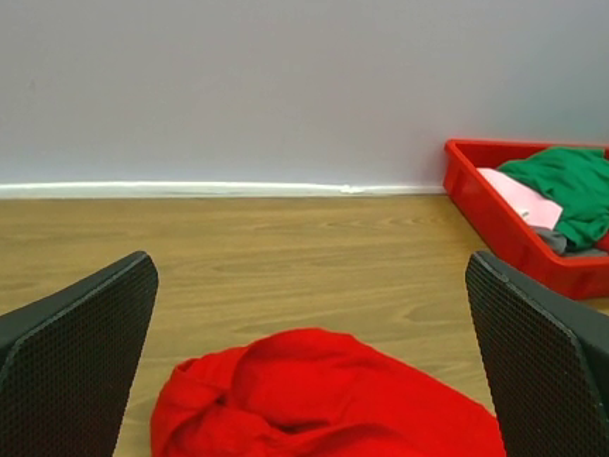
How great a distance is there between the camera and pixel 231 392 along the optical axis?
0.459 m

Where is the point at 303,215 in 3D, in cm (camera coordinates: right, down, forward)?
(0.0, -1.8, 73.3)

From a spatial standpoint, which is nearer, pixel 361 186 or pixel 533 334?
pixel 533 334

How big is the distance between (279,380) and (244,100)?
1.211 feet

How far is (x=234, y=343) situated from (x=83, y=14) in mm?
386

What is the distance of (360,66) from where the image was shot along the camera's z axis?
0.713 metres

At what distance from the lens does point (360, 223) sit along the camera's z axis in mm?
740

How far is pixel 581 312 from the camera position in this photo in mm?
97

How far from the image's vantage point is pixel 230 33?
0.644 metres

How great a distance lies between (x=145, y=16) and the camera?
61.0 centimetres

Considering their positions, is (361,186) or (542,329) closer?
(542,329)

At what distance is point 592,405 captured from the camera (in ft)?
0.259

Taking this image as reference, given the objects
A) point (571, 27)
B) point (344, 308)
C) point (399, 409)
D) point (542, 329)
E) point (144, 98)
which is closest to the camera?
point (542, 329)

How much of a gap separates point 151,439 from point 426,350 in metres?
0.284

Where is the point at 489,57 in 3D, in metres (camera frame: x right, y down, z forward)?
(0.262, -0.242, 0.755)

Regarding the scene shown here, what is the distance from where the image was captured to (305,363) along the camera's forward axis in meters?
0.513

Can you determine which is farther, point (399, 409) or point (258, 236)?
point (258, 236)

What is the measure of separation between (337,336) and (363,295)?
9.6 cm

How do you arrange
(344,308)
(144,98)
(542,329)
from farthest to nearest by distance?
(144,98), (344,308), (542,329)

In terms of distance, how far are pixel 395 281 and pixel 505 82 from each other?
1.179ft

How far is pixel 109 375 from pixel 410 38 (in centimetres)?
67.3

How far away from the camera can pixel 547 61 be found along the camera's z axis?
2.569ft

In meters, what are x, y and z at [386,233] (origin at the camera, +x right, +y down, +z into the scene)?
(0.110, 0.006, 0.733)
